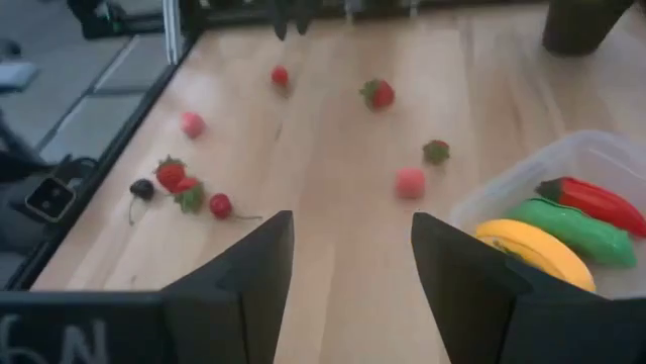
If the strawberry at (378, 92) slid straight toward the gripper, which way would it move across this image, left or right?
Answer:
Left
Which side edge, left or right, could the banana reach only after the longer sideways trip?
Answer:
Left
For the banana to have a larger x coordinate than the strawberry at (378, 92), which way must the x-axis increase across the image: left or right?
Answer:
Right
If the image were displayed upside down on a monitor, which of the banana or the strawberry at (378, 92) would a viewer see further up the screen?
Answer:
The banana
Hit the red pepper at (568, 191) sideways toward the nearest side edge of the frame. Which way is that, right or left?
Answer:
Right
